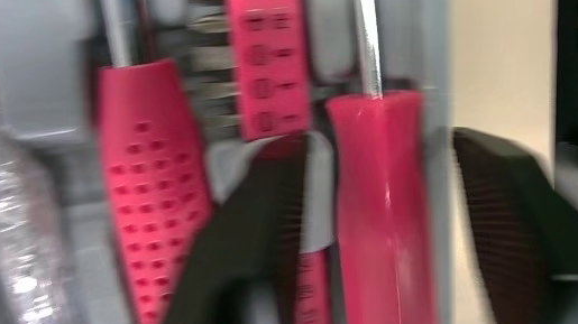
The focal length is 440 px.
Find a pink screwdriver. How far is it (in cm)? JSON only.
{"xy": [383, 230], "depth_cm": 9.5}
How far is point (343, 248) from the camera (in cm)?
10.1
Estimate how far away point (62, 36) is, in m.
0.091
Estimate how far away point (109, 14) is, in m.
0.091
